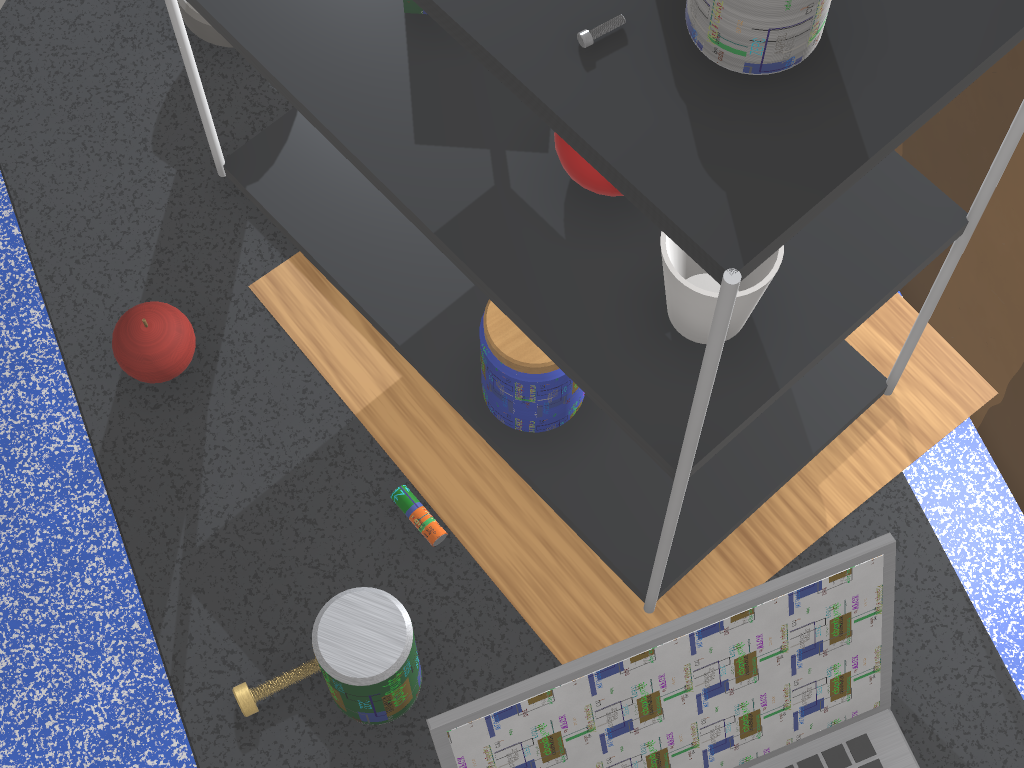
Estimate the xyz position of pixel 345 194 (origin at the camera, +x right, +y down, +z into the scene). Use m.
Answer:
(-0.133, -0.151, 1.371)

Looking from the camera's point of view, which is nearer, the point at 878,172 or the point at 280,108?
the point at 878,172

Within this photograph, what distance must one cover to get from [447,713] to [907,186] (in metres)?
0.433

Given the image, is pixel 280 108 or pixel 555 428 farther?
pixel 280 108

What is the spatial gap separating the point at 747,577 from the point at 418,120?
0.418 m

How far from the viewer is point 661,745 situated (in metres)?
1.131

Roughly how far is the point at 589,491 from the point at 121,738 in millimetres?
786

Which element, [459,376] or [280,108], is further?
[280,108]

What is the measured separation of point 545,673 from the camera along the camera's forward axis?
3.417 ft

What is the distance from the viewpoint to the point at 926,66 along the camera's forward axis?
2.672 ft

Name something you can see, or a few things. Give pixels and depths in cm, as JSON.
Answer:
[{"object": "bolt", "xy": [599, 31], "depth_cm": 81.6}]

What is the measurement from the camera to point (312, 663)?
1.219 meters

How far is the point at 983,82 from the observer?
1.654 m

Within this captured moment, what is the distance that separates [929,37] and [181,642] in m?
0.701

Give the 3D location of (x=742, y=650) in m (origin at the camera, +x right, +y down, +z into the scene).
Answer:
(0.146, 0.169, 1.091)

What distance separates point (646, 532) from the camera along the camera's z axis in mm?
1256

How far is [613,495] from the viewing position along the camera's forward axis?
49.91 inches

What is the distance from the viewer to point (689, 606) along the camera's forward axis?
125.0cm
